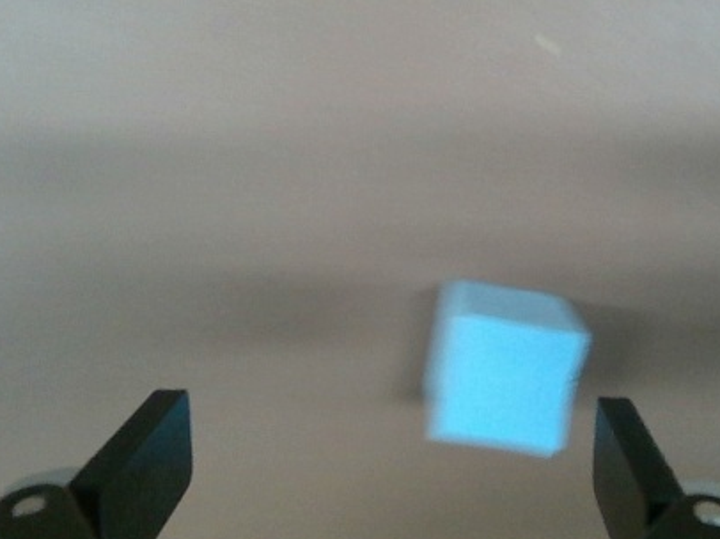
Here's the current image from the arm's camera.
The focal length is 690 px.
* **the blue block at (506, 369) forward distance from tips along the tool axis:** 14 centimeters
* **left/right shift for the blue block at (506, 369):** 4 centimeters right
